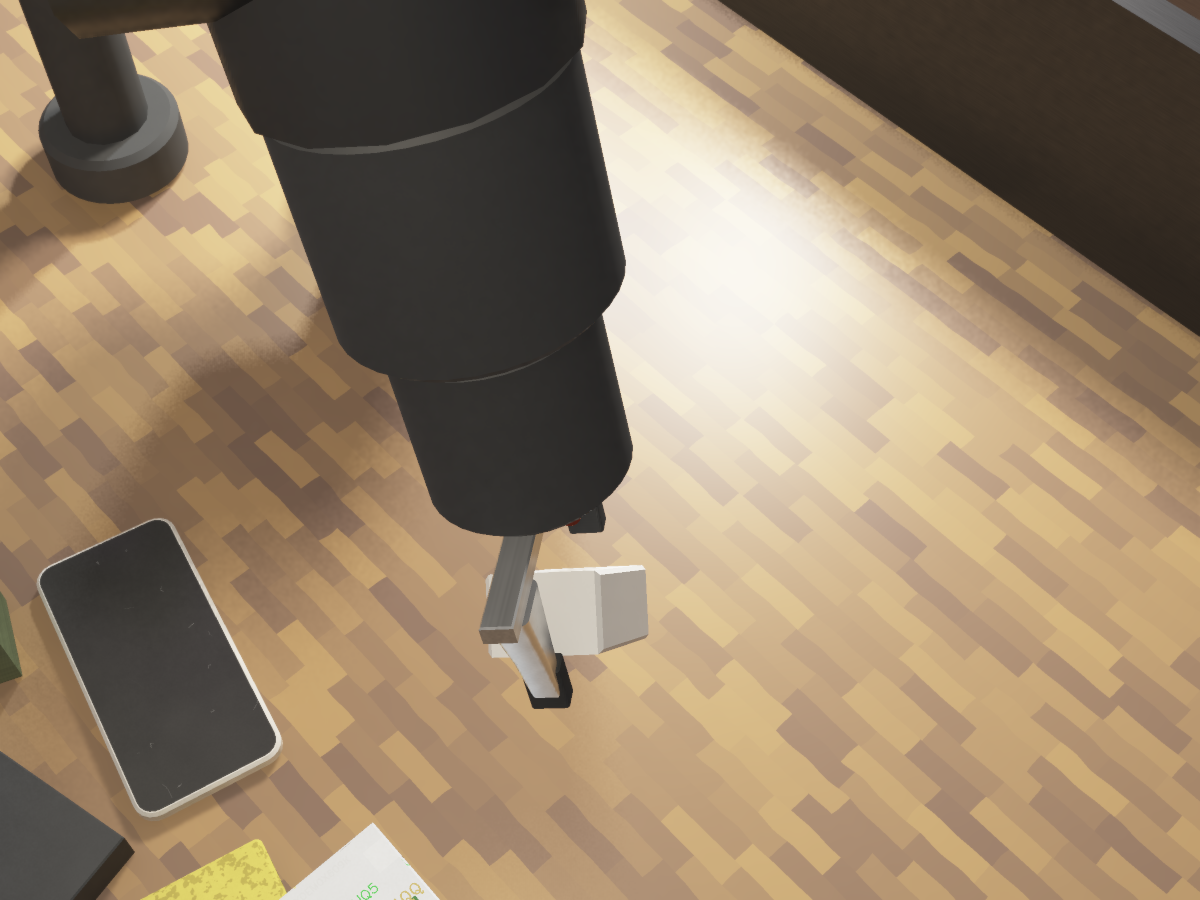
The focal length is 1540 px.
In this image, the depth of point (489, 64) is roughly 30.8 cm.
Measured from the camera, point (499, 846) is 69.2 cm away.
Relative to the camera, the block at (590, 608) sits at a depth of 41.7 cm.
The phone at (158, 669) lies at roughly 72.8 cm from the camera.
